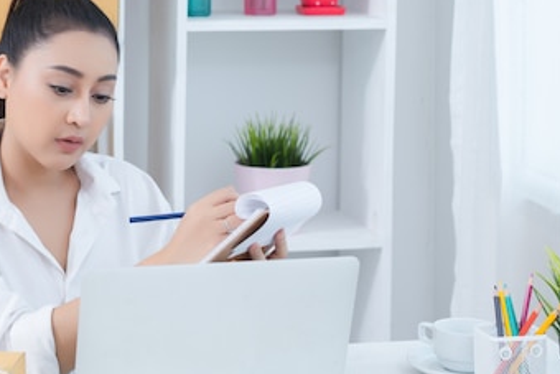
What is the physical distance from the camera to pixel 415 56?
3.31 metres

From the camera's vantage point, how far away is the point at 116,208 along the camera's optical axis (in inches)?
90.2

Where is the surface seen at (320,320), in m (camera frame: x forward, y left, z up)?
(1.70, -0.05, -0.16)

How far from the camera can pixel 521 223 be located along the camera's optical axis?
2.68 m

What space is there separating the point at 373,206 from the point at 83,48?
109 cm

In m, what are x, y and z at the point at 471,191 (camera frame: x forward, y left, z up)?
(2.77, -0.38, -0.01)

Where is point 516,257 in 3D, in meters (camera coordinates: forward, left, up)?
(2.69, -0.45, -0.13)

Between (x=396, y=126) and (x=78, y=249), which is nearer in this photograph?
(x=78, y=249)

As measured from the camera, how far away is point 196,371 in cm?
166

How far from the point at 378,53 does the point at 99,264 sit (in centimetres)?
99

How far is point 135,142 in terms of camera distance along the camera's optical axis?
319 cm

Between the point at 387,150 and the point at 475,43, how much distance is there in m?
0.35

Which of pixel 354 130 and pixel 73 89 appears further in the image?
pixel 354 130

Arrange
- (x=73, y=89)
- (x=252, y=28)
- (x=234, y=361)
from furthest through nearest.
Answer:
(x=252, y=28) → (x=73, y=89) → (x=234, y=361)

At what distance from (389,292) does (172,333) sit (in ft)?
4.68

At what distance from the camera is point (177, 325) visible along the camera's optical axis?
5.36 ft

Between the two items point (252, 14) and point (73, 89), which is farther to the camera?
point (252, 14)

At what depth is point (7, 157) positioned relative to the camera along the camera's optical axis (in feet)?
7.09

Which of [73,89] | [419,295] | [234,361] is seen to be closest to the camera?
[234,361]

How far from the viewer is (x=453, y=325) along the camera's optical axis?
6.34 feet

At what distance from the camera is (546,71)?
2541mm

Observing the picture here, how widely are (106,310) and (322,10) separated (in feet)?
4.98

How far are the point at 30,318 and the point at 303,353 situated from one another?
0.40 m
